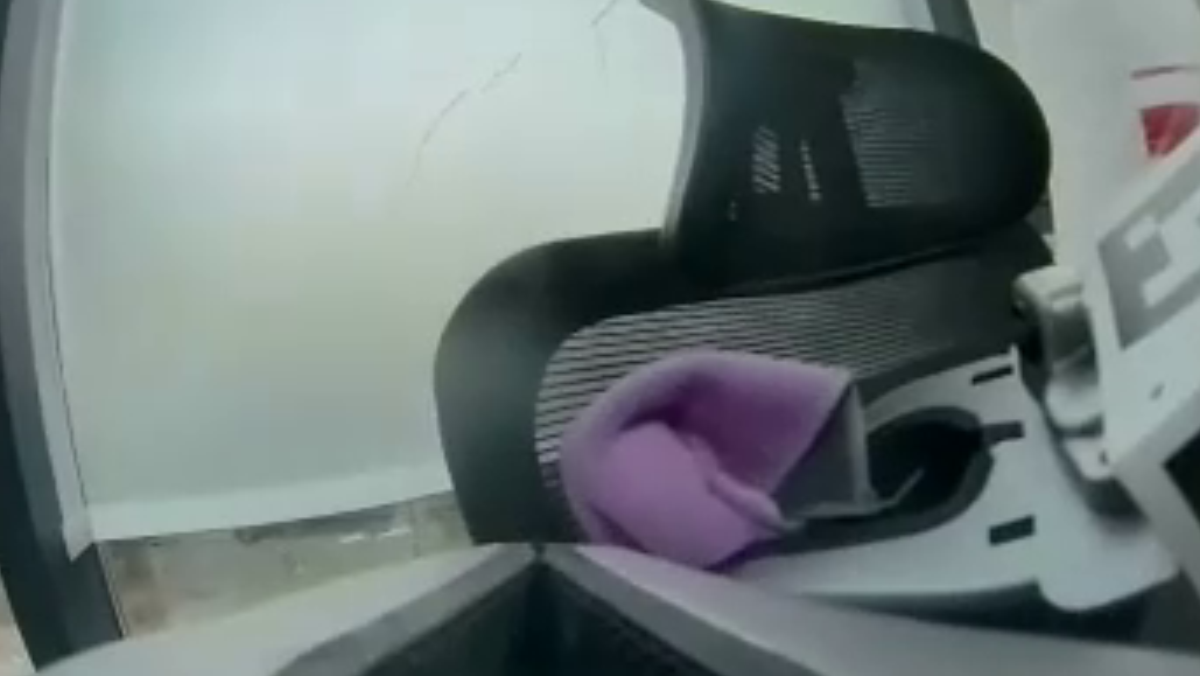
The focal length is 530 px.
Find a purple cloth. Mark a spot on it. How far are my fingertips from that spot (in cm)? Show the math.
Where the fingertips would meet: at (563, 519), depth ≈ 11.0 cm
Purple cloth: at (673, 467), depth ≈ 17.0 cm
Forward = object depth - fingertip depth = 17.0 - 11.0 = 6.0 cm
Right of the fingertips ≈ 4.2 cm
Down from the fingertips ≈ 1.1 cm
Straight-line distance = sqrt(forward^2 + right^2 + down^2) = sqrt(6.0^2 + 4.2^2 + 1.1^2) = 7.4 cm
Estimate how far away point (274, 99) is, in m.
0.653
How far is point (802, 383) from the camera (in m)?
0.160
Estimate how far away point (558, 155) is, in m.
0.748
